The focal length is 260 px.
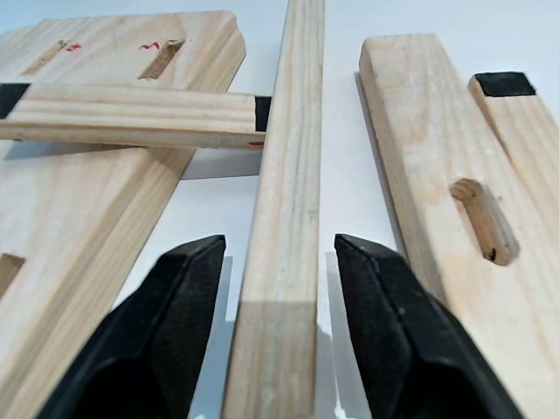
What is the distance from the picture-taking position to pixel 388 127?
0.371 feet

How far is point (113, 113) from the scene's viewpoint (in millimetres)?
115

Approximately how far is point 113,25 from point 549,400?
27.7 centimetres

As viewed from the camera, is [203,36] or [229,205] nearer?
[229,205]

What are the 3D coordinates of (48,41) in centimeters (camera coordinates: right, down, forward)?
(-16.0, -12.8, 18.0)

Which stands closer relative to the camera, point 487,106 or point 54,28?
point 487,106

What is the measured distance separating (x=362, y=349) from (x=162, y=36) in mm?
199

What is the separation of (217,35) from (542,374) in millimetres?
203

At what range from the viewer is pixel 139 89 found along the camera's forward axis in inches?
4.86

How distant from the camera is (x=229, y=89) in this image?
173mm

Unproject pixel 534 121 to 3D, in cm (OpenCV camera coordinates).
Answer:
(10.8, -4.4, 11.1)

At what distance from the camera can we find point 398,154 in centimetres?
10.4

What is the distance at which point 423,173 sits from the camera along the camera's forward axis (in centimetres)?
9.6

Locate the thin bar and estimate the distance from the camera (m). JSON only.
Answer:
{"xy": [285, 174], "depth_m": 0.096}

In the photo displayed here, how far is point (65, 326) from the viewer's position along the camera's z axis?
91mm

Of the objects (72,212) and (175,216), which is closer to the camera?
(72,212)

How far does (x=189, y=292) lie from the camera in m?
0.07
